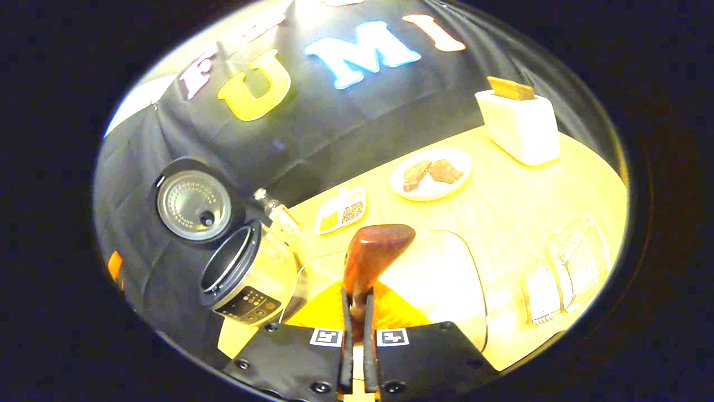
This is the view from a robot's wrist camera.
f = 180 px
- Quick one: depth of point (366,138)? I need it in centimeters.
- 69.4 cm
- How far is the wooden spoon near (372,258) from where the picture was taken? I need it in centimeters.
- 8.2 cm
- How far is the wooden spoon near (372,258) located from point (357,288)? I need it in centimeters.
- 3.5 cm
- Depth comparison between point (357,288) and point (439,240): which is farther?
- point (439,240)
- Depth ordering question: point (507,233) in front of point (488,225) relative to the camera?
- yes
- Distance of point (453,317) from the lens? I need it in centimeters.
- 15.7 cm
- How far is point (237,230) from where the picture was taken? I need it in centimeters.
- 37.0 cm
